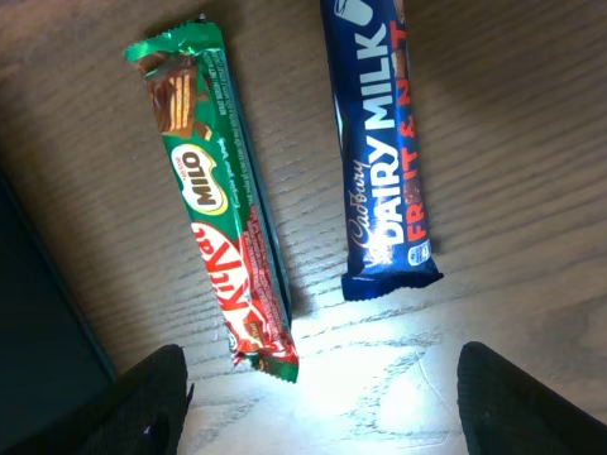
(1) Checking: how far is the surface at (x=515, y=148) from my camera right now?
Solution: Approximately 5.9 in
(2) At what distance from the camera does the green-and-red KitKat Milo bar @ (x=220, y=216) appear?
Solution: Approximately 6.0 in
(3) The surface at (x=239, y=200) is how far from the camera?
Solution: Approximately 6.0 in
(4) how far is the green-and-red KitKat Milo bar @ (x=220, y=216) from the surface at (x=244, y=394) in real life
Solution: Approximately 4.0 in
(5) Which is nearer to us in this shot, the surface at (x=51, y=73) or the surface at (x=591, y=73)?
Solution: The surface at (x=591, y=73)
